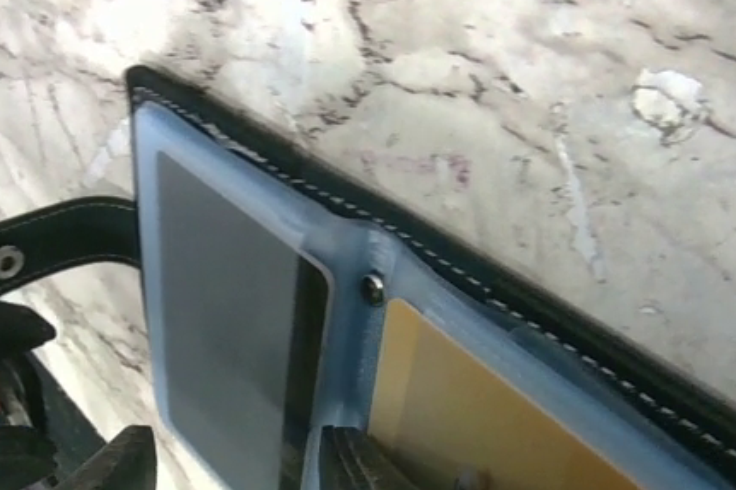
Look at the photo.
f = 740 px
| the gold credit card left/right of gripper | Right. |
